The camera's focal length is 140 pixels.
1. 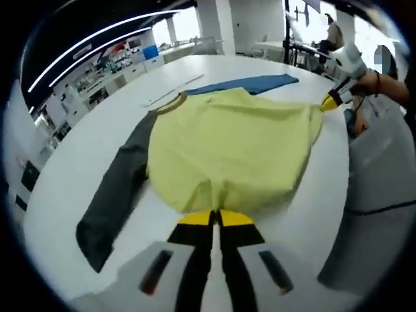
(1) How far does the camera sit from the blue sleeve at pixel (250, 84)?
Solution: 411 millimetres
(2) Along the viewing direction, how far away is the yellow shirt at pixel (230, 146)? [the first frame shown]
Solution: 242 millimetres
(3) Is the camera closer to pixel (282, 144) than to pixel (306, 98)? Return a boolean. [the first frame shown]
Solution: true
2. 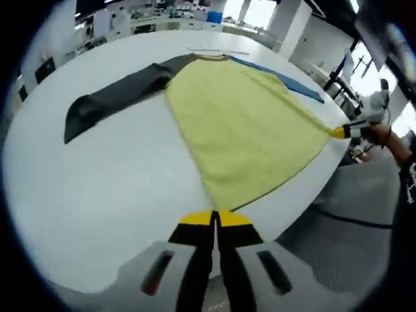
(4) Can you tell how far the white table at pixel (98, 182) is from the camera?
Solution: 131 millimetres
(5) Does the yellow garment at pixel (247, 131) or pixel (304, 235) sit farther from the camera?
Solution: the yellow garment at pixel (247, 131)
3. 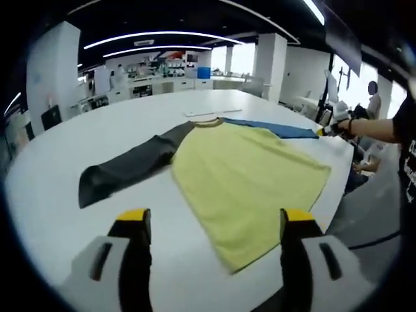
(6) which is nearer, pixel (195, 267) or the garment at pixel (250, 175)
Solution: pixel (195, 267)
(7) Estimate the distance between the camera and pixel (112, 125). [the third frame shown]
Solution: 466 millimetres
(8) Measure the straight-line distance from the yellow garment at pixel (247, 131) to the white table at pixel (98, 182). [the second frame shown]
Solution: 241 millimetres
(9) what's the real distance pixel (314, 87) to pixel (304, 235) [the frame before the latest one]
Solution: 729 millimetres
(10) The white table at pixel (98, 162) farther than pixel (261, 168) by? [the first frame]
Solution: 65 millimetres
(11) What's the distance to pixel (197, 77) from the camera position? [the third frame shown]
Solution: 2549 millimetres
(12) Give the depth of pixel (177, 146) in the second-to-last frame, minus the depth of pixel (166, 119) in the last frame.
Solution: -335 millimetres
